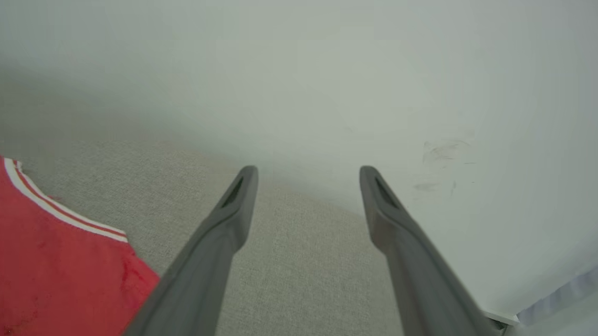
distance from camera to point (295,328) (inches): 10.0
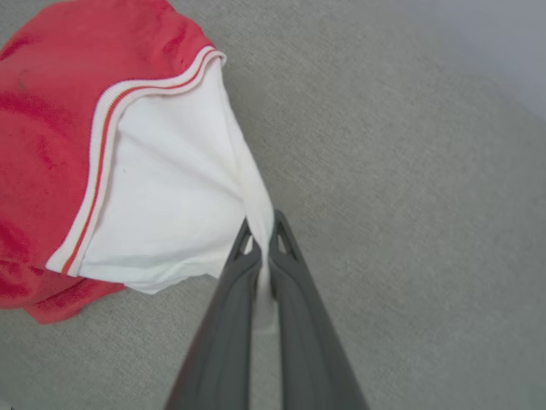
distance from camera to point (406,313) (inches): 9.1
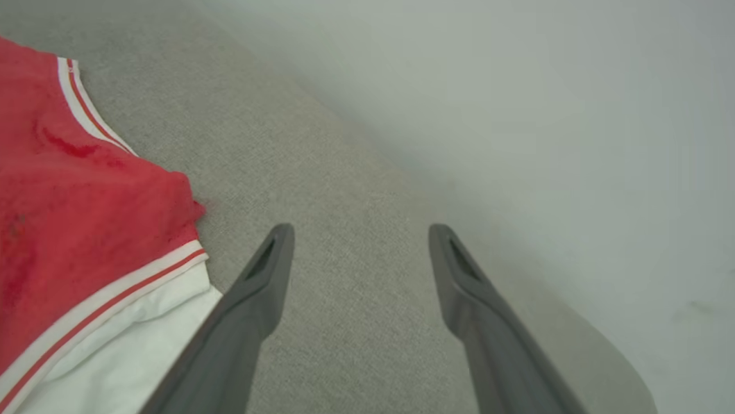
distance from camera to point (159,128) (inches): 11.0
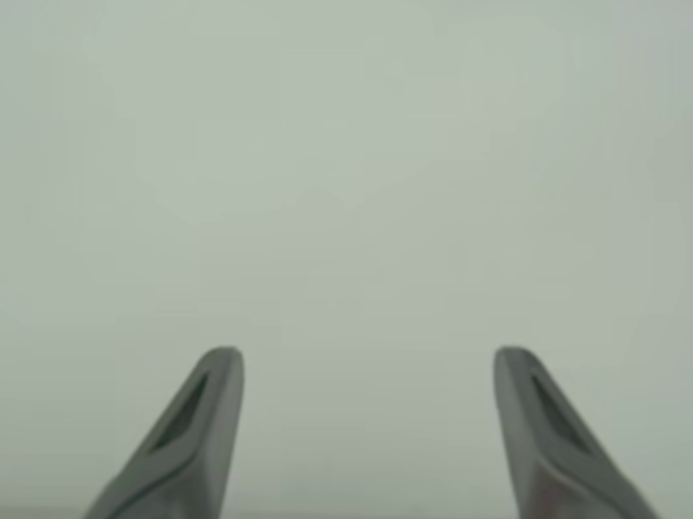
distance from camera to point (674,105) (inches): 23.6
